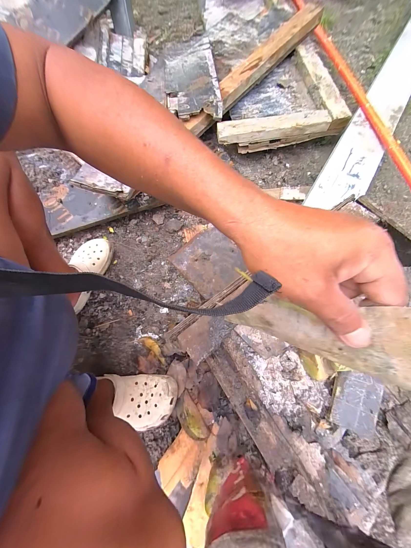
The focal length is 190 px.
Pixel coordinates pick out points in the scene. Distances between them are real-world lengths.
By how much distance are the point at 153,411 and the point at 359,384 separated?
0.554 meters

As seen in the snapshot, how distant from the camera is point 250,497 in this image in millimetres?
302

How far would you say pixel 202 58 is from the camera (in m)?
0.794

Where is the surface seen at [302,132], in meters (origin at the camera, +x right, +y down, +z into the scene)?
(0.371, -0.541, 0.745)

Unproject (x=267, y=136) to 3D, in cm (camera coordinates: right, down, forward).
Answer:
(23.1, -51.6, 72.7)

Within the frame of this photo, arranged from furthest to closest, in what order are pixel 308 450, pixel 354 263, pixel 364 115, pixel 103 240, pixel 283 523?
pixel 364 115
pixel 103 240
pixel 308 450
pixel 283 523
pixel 354 263

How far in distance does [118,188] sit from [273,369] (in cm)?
73.7

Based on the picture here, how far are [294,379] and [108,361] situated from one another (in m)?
0.545

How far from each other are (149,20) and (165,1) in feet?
0.927

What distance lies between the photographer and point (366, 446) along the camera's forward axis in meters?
0.529

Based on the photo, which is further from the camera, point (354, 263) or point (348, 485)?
point (348, 485)

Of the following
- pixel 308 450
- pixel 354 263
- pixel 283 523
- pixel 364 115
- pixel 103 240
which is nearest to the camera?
pixel 354 263

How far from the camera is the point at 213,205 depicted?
5.49 inches

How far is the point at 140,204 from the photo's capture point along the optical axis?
2.326 feet

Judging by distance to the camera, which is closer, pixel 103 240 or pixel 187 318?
pixel 187 318

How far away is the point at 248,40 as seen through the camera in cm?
89.4

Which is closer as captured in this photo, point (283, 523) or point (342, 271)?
point (342, 271)

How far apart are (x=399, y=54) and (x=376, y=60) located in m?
0.162

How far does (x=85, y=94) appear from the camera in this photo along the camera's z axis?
156mm

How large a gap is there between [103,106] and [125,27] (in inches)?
65.92

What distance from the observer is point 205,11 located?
1160 millimetres

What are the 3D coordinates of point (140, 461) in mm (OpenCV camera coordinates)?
(-77, 225, 232)

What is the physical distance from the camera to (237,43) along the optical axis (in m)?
0.901
